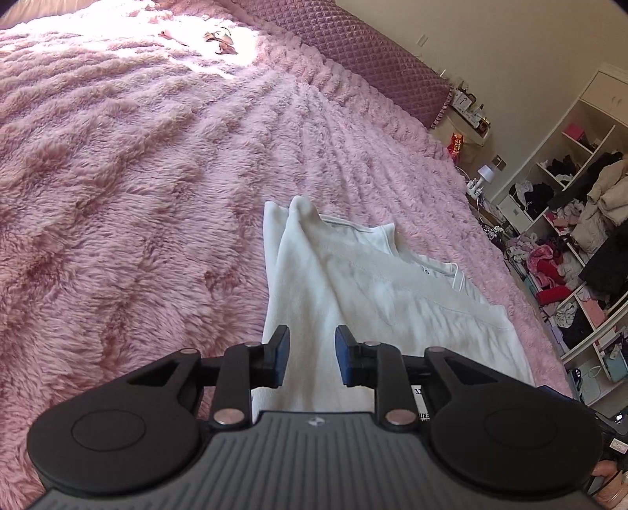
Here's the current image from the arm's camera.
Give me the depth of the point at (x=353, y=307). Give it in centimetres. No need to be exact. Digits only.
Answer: 28
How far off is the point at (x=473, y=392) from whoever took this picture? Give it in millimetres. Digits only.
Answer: 63
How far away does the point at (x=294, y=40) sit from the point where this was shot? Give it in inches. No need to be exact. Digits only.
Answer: 53
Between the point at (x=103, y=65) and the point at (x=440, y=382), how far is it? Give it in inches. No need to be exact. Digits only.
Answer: 25
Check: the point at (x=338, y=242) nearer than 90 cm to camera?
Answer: yes
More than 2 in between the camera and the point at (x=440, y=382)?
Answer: yes
